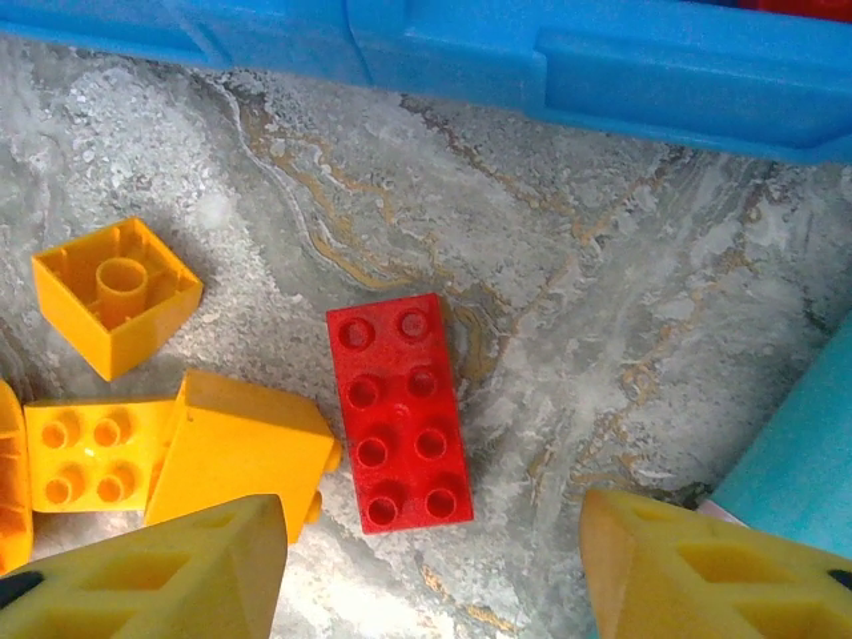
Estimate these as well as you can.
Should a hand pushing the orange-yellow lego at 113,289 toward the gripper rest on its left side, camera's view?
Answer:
yes
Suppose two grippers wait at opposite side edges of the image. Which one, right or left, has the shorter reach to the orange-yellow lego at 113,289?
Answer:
left
